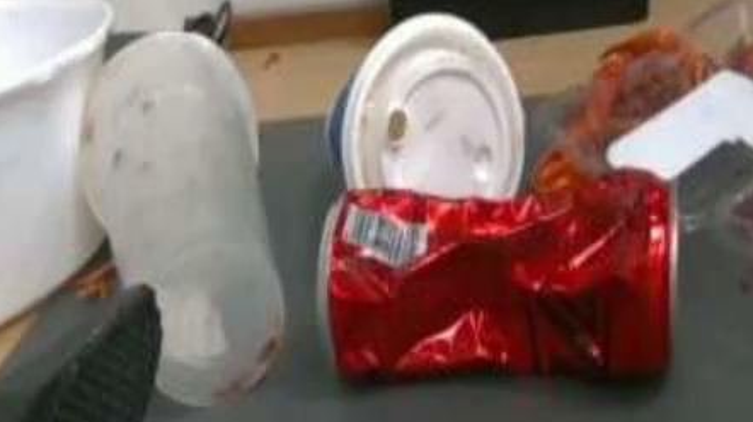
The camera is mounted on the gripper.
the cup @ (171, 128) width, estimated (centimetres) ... 7
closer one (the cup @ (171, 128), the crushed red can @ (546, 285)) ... crushed red can
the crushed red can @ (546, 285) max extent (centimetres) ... 13
